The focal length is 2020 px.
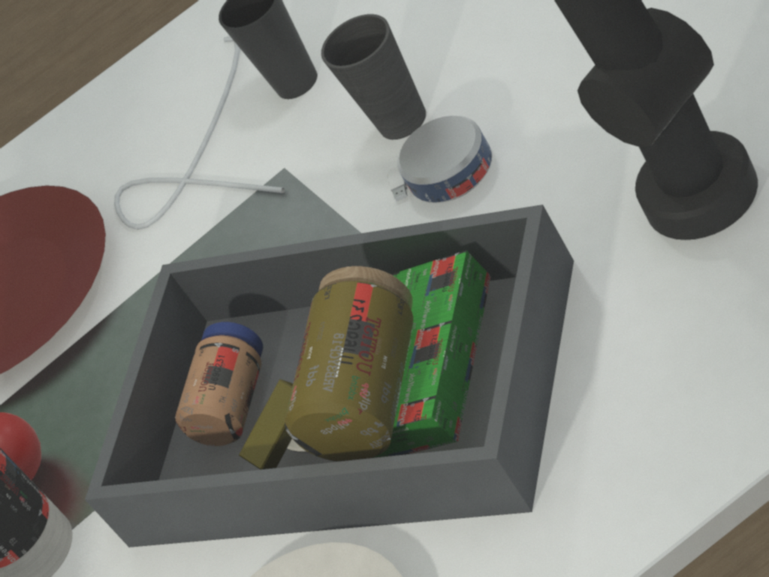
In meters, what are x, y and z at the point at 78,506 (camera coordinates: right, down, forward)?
(-0.276, 0.196, 1.817)

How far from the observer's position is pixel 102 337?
76.93 inches

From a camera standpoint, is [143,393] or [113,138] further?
[113,138]

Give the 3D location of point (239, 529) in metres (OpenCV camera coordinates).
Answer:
(-0.122, 0.202, 1.696)

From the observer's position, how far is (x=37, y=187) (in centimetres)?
212.3

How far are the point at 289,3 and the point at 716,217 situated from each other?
67.6 centimetres

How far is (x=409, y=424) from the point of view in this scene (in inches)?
64.12

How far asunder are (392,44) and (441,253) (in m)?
0.24

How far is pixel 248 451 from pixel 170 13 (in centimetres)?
221.4

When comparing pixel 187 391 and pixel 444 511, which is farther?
pixel 187 391

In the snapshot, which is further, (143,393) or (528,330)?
(143,393)

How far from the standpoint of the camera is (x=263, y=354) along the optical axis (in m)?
1.84

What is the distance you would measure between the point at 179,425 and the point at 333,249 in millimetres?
205

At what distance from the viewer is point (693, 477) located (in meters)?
1.55

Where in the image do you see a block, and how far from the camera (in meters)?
(269, 430), 1.696 meters

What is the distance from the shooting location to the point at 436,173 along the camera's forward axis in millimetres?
1846

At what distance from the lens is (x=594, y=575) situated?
5.011 ft

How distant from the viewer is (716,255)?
168.4 centimetres
